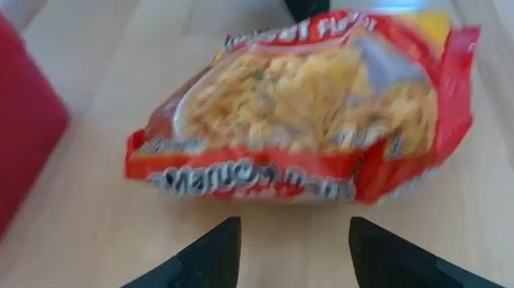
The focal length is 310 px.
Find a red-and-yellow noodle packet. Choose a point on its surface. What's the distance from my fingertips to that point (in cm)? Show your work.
Where the fingertips would meet: at (294, 229), depth ≈ 11.0 cm
Red-and-yellow noodle packet: at (321, 113), depth ≈ 11.3 cm
Ahead = object depth − fingertip depth = 11.3 − 11.0 = 0.3 cm
Right of the fingertips ≈ 1.0 cm
Down from the fingertips ≈ -4.1 cm
Distance = √(ahead² + right² + down²) = √(0.3² + 1.0² + (-4.1)²) = 4.2 cm
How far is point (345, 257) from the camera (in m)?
0.14
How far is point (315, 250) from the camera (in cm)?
13.8
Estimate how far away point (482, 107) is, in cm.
16.6
